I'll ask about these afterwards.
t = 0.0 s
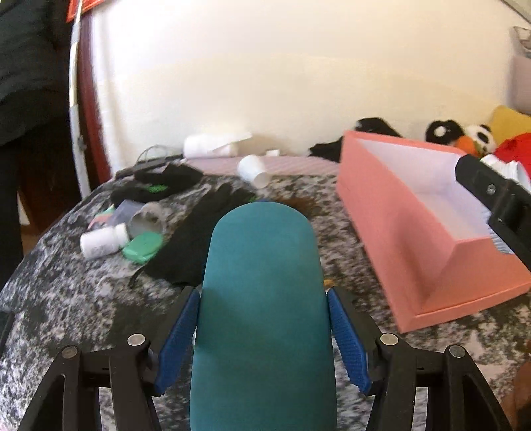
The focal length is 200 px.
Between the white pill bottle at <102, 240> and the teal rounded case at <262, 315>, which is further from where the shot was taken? the white pill bottle
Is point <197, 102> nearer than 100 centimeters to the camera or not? yes
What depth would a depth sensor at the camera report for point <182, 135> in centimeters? 72.3 centimeters
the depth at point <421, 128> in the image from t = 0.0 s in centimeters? 62.1 centimeters
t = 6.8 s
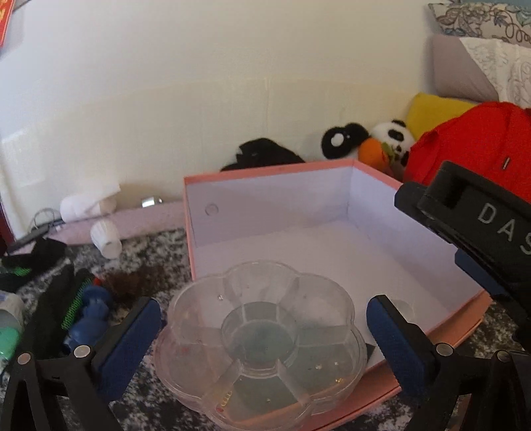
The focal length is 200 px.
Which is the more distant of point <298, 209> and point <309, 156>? point <309, 156>
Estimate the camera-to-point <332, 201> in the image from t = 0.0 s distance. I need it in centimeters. 42.7 centimeters
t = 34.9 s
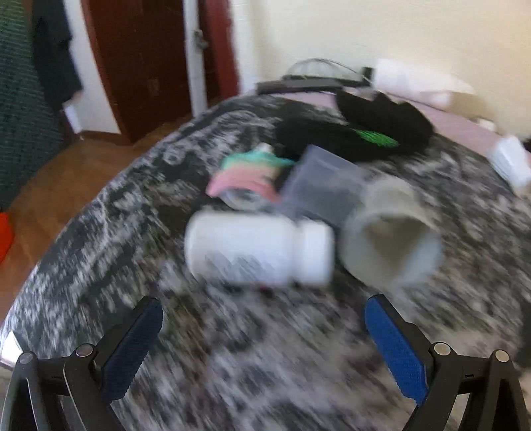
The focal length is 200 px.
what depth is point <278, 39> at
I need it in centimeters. 41.5 centimeters
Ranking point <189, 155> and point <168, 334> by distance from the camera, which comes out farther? point <189, 155>
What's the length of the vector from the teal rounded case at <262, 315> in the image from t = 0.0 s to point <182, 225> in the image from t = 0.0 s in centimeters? 27.8 centimeters
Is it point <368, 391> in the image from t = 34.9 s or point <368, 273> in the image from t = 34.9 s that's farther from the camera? point <368, 273> in the image from t = 34.9 s
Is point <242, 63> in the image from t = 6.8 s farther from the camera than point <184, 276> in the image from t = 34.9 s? yes
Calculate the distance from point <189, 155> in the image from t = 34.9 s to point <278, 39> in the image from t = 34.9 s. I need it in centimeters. 41.9 centimeters
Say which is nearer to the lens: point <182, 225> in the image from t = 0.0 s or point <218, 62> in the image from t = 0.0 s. point <182, 225> in the image from t = 0.0 s
